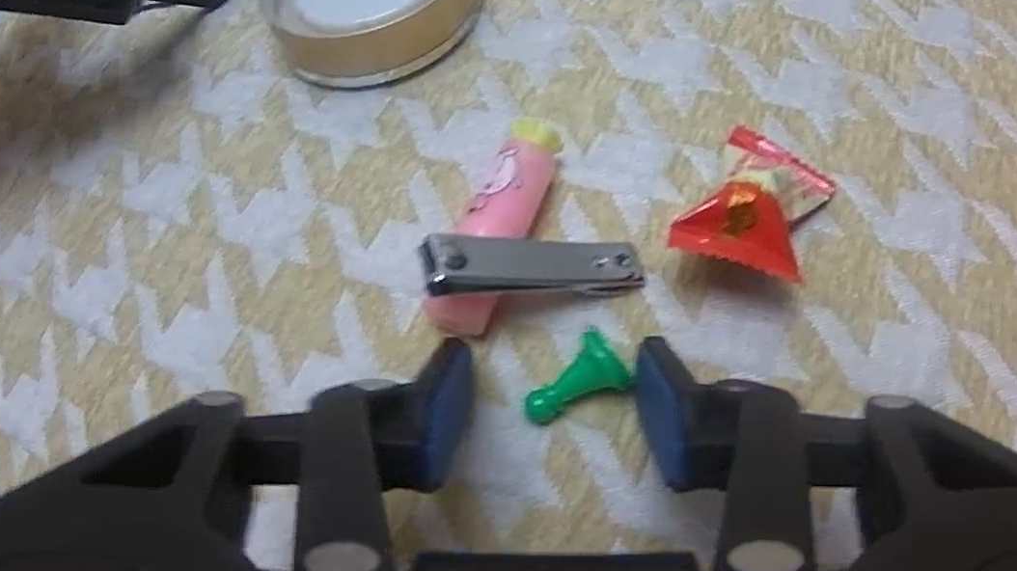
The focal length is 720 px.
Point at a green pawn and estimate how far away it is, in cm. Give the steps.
Pixel: (578, 381)
Endpoints: (542, 426), (616, 351)
Apparent size = sqrt((616 - 542)^2 + (426 - 351)^2) = 105 px
Actual size: about 2.5 cm
Depth = focal length * actual size / apparent size = 720 * 2.5 / 105 = 17.1 cm
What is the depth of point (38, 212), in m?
0.216
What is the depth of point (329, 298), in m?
0.189
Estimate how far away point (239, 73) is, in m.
0.244
